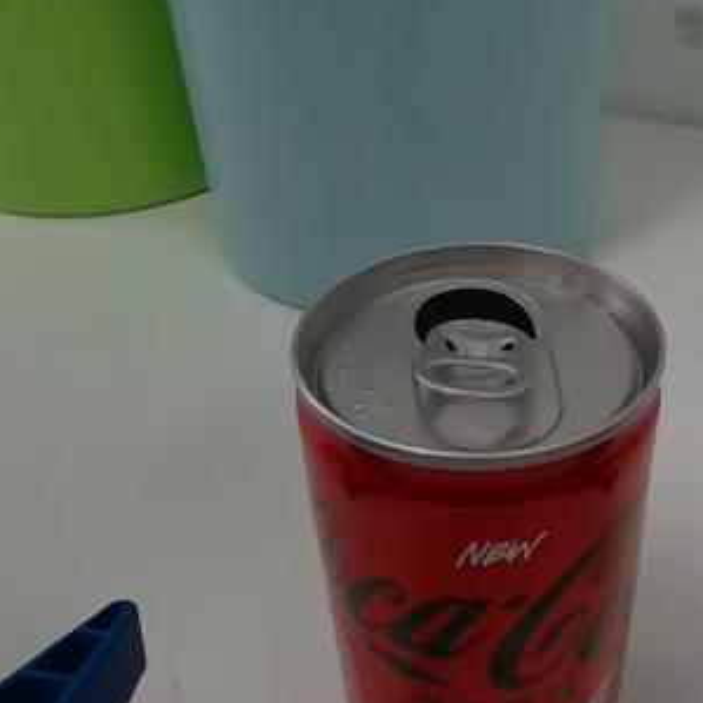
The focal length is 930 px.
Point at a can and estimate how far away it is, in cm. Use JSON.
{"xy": [476, 473], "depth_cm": 11.4}
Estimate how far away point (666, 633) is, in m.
0.213
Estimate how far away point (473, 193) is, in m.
0.294
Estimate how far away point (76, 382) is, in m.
0.292
